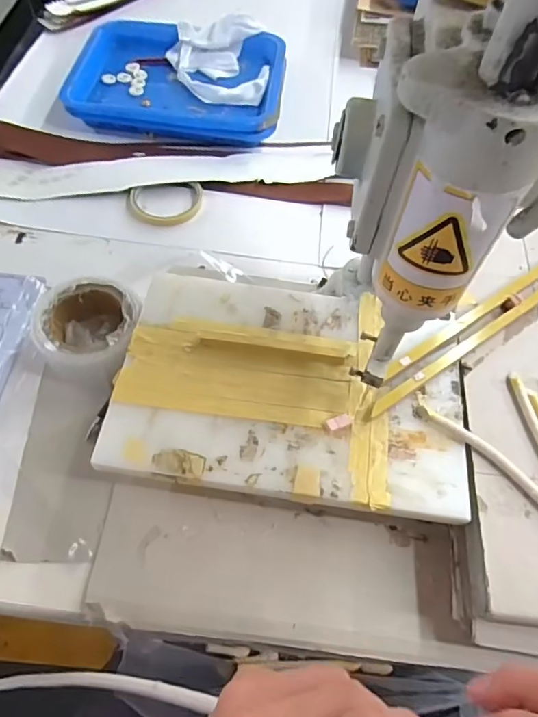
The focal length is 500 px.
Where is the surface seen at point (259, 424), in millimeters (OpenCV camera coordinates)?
(-8, 55, 417)

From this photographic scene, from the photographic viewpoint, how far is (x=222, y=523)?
432 mm

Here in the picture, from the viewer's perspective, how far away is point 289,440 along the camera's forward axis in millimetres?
411

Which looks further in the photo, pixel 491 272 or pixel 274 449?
pixel 491 272

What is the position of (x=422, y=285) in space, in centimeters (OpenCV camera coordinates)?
(8.8, -4.2, 28.5)

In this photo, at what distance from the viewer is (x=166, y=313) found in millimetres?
466

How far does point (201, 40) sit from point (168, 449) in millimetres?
617

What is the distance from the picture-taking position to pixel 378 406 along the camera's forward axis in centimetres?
42.2

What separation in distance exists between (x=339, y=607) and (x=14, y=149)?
0.642 m

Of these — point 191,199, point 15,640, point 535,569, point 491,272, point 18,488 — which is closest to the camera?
point 535,569

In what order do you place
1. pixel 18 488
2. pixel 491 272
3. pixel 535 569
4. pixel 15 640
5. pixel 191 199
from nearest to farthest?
pixel 535 569
pixel 18 488
pixel 491 272
pixel 191 199
pixel 15 640

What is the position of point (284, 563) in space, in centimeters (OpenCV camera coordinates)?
(1.3, 17.0, 41.6)

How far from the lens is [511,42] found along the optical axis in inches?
7.43

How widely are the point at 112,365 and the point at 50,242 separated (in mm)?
210

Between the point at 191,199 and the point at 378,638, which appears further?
the point at 191,199

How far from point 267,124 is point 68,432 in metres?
0.458

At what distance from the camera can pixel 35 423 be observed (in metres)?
0.469

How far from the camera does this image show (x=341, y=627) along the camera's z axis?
0.399 meters

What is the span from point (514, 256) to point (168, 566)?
44.8 cm

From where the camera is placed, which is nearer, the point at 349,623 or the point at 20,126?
the point at 349,623

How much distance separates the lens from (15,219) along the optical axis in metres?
0.584

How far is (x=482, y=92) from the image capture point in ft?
0.664

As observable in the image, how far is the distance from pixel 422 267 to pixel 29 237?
479 millimetres
